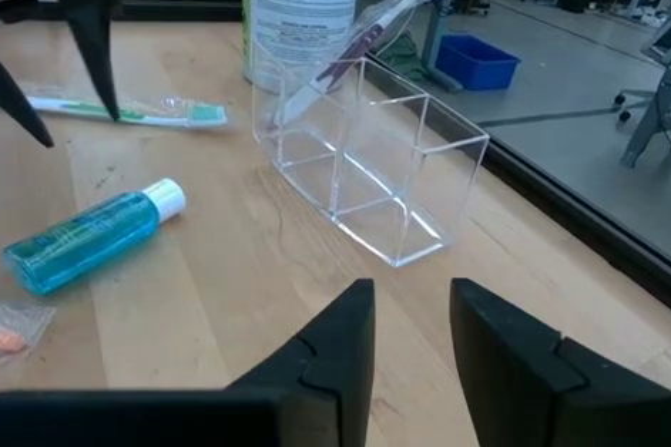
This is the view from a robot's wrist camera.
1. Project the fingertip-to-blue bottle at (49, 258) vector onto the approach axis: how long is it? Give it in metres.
0.101
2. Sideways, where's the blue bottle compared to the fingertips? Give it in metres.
left by 0.162
